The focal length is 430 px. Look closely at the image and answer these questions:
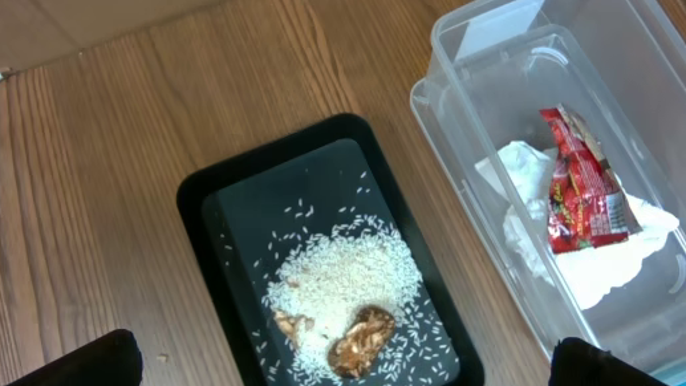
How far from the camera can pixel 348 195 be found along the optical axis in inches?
16.46

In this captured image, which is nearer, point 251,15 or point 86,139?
point 86,139

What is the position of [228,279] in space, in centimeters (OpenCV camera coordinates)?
(-10.6, 8.0, 40.0)

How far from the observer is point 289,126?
0.43 metres

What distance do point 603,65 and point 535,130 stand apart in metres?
0.09

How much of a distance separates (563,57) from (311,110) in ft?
0.89

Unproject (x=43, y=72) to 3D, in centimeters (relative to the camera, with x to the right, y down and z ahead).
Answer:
(-31.0, -12.5, 44.8)

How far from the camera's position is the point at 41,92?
0.44m

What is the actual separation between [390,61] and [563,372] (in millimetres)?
403

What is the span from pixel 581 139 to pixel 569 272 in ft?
0.39

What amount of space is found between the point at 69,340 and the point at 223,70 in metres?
0.29

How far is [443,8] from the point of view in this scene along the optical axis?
468 mm

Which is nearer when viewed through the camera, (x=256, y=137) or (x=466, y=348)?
(x=466, y=348)

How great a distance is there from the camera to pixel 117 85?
0.44 meters

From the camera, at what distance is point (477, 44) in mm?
408

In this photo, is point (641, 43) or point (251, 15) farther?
point (251, 15)

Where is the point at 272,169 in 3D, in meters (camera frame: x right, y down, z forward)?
(-0.069, -0.023, 0.424)

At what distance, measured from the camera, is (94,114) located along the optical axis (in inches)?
17.22

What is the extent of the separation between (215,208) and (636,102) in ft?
1.37

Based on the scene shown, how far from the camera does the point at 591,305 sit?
1.252 feet

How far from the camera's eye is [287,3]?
1.532 feet
